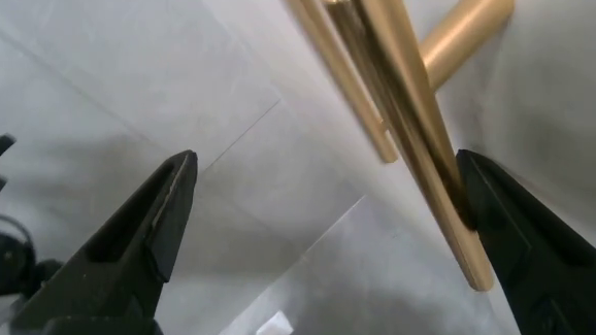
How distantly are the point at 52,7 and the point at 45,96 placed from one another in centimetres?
11.7

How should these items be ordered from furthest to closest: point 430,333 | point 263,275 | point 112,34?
point 263,275 → point 430,333 → point 112,34

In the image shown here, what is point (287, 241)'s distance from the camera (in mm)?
823

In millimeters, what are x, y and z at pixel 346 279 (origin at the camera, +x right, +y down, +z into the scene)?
(115, 263, 783)

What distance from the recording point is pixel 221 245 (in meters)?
0.736

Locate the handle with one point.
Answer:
[406, 130]

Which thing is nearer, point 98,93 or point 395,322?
point 98,93

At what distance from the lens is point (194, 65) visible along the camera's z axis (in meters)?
0.513

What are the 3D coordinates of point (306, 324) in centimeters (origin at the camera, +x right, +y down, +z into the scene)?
(2.1, 36.3, 77.4)

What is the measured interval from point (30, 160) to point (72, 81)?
13.9cm

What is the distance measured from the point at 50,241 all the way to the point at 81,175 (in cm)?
14.1

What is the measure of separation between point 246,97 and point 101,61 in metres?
0.218

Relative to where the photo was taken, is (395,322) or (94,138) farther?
(395,322)

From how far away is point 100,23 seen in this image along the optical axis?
436 mm

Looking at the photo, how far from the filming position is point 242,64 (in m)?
0.546

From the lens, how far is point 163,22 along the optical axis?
1.524 ft

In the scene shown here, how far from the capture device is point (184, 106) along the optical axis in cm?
54.2

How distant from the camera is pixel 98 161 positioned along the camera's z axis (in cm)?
53.2
